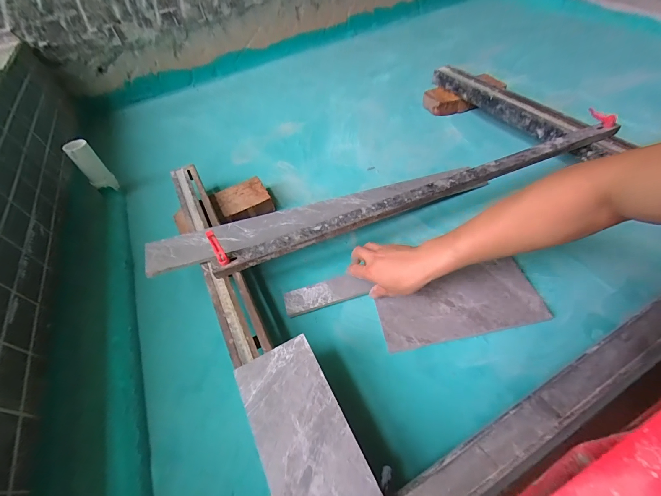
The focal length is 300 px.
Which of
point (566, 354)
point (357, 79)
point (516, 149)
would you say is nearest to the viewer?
point (566, 354)

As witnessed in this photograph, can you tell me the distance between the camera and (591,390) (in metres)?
0.359

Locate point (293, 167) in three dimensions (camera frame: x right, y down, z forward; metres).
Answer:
(-0.105, -0.227, 0.842)

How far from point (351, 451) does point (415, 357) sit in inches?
8.02

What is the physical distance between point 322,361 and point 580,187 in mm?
424

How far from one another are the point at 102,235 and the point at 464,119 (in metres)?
1.022

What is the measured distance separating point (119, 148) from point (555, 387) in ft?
3.971

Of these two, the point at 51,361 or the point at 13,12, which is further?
the point at 13,12

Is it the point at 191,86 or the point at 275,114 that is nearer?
the point at 275,114

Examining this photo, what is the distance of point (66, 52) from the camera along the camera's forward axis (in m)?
0.946

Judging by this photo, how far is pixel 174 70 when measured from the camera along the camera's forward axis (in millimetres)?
1122

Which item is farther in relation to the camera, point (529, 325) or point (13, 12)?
point (13, 12)

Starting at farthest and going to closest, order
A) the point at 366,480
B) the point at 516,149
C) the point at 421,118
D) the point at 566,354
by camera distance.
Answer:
the point at 421,118
the point at 516,149
the point at 566,354
the point at 366,480

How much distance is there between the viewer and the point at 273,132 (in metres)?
0.911

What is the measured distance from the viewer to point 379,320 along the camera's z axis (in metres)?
0.535

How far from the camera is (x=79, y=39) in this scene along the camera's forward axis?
941 millimetres

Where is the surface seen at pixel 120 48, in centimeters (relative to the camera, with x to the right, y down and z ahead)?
(-70.4, -67.0, 100.1)

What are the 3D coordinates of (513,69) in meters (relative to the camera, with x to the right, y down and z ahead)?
(0.685, -0.668, 1.114)

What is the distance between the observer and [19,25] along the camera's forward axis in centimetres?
86.4

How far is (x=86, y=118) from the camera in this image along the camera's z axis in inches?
39.68

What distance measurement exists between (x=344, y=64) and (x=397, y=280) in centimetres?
102.7

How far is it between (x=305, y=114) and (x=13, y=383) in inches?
35.55

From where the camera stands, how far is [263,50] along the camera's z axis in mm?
1181
